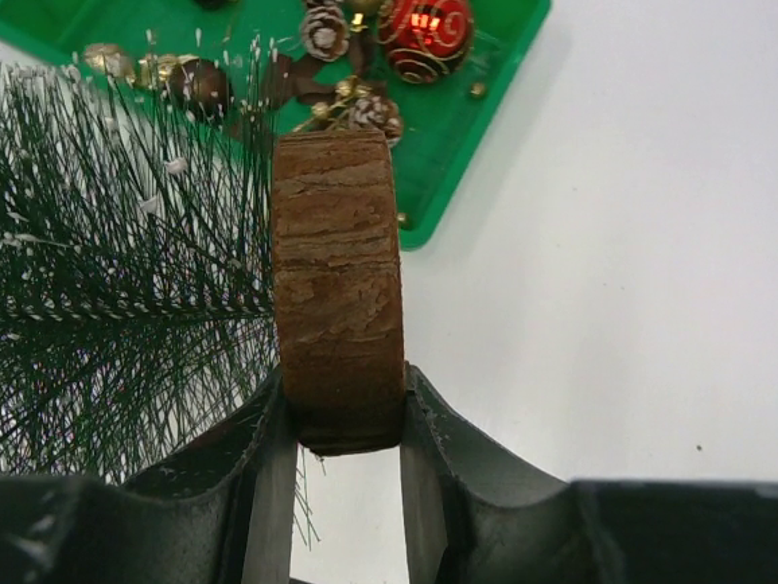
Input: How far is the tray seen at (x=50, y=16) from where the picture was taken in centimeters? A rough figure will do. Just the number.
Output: 43
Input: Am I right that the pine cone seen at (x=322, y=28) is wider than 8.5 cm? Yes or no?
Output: no
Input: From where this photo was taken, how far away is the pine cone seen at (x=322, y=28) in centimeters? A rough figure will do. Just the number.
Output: 42
